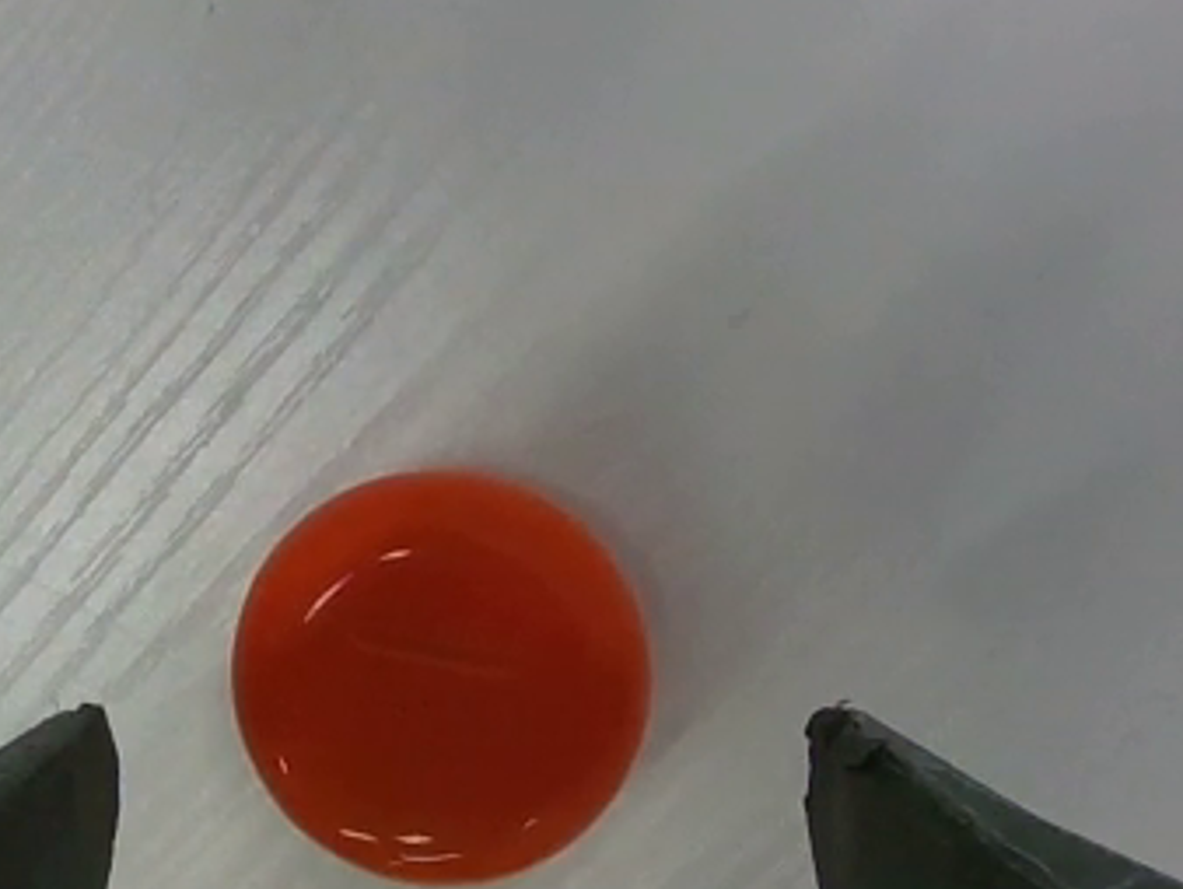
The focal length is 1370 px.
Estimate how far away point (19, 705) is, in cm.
18.0
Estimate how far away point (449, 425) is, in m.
0.168
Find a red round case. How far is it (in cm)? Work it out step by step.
Pixel: (446, 670)
Edge pixels: (232, 675), (649, 675)
Span in pixels = 649 - 232 = 417 px
Physical span ≈ 4.8 cm
Depth = focal length · physical span / span in pixels = 1370 · 4.8 / 417 = 15.8 cm
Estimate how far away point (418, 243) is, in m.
0.165
